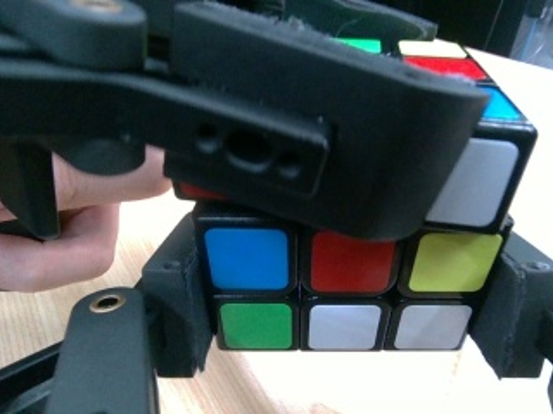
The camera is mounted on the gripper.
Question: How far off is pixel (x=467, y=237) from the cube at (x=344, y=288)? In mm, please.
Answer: approximately 30 mm

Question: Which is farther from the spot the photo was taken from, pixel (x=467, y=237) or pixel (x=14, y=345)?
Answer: pixel (x=14, y=345)

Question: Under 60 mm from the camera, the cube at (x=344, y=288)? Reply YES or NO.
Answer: NO

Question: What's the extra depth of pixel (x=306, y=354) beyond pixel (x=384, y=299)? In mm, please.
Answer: approximately 74 mm

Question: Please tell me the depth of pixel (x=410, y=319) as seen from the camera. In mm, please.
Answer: approximately 94 mm

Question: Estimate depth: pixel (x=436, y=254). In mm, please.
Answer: approximately 83 mm

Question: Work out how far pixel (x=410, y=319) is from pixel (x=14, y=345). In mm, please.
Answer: approximately 178 mm

